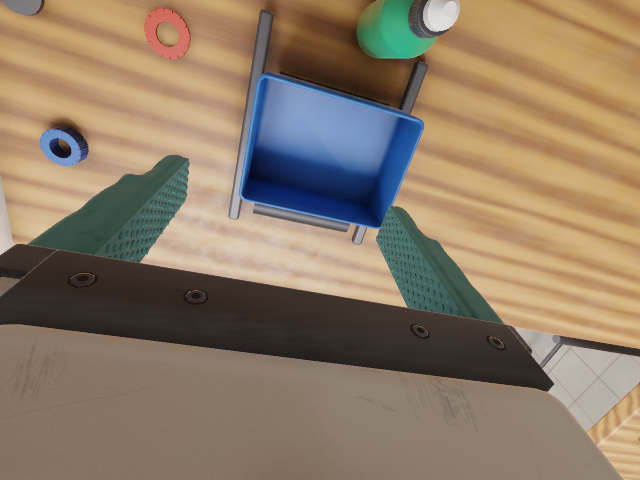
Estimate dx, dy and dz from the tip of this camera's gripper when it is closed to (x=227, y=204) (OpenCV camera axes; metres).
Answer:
(-0.139, -0.039, 0.365)

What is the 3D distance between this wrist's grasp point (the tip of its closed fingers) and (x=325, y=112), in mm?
312

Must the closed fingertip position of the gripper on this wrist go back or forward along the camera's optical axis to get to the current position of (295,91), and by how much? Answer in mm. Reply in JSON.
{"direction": "forward", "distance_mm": 253}

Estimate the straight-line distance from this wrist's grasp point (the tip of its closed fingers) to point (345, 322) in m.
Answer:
0.12

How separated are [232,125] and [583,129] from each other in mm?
565

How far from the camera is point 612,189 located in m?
0.59

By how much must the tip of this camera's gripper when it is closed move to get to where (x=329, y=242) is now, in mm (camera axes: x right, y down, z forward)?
(34, 26, 417)

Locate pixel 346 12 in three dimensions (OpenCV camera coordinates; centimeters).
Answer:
(3.5, -30.1, 43.2)

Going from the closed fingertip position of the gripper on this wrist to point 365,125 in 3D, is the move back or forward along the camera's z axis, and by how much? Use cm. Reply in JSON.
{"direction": "forward", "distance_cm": 28.2}

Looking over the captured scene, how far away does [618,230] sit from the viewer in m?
0.64

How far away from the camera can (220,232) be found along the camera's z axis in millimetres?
573

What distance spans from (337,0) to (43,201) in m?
0.54

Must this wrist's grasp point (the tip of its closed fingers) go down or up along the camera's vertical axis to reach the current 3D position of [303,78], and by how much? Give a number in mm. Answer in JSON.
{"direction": "up", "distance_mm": 200}

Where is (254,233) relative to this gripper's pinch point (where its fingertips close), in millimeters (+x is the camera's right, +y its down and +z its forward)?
(-100, 10, 395)

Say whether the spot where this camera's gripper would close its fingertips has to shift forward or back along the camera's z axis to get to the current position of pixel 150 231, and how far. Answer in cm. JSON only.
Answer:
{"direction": "back", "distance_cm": 5.7}

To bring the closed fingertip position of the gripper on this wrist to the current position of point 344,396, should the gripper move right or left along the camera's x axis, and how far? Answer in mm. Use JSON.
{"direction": "right", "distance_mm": 21}

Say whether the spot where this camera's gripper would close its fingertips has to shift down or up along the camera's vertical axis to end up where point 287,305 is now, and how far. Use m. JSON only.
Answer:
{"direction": "down", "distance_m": 0.035}

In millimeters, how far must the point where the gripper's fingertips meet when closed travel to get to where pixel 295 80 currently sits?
261

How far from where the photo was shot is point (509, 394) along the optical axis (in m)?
0.07

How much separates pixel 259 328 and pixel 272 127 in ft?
1.42
